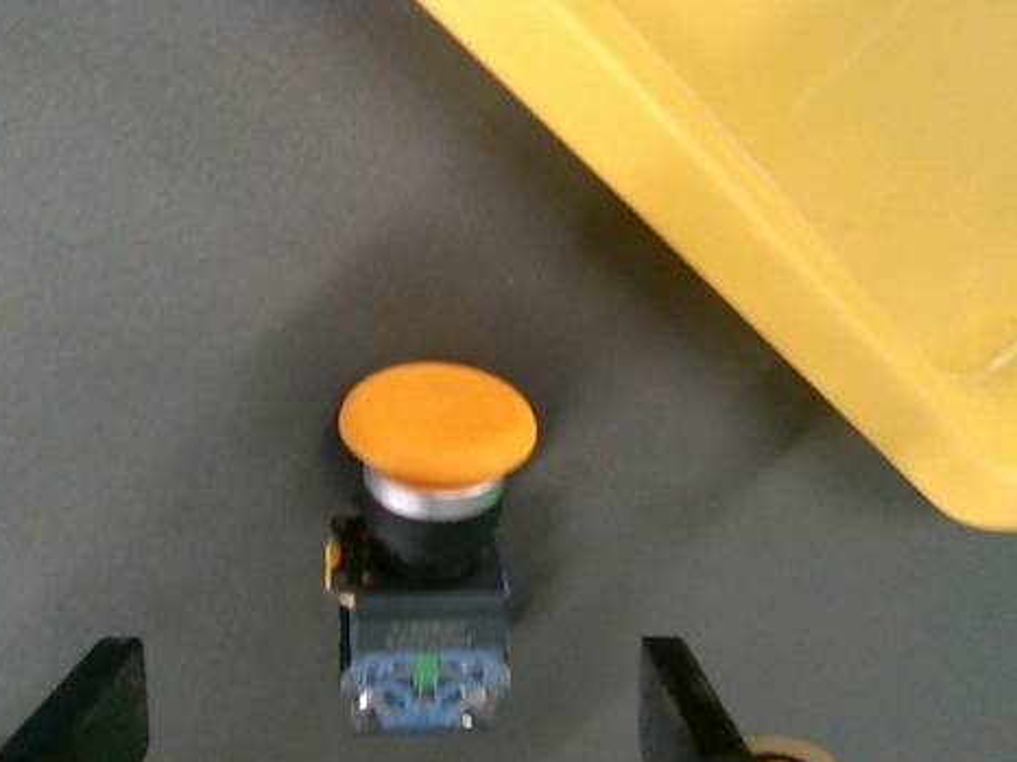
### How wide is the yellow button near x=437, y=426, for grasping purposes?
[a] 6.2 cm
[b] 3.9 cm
[b]

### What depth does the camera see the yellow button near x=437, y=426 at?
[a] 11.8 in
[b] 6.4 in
[b]

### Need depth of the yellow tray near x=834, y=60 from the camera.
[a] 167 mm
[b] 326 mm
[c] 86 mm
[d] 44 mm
[a]

